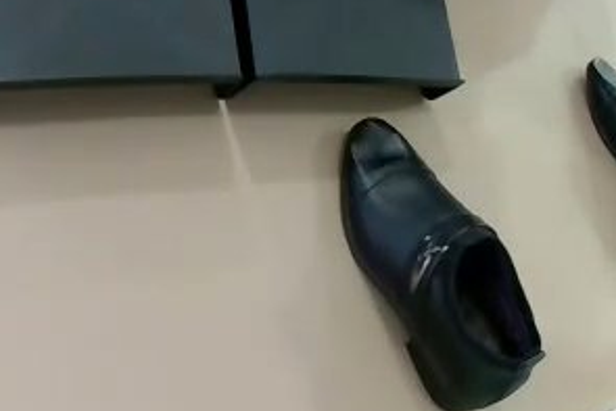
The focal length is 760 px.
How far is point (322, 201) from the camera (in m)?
0.649
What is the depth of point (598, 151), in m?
0.869
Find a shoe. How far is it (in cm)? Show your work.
Location: (437, 263)
Edge pixels: (378, 289), (490, 228)
Size in the image = sqrt((490 - 378)**2 + (289 - 228)**2) = 128 px
Actual size ~ 10.4 cm
Distance = focal length * actual size / size in the image = 760 * 10.4 / 128 = 61.8 cm
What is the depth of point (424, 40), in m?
0.692
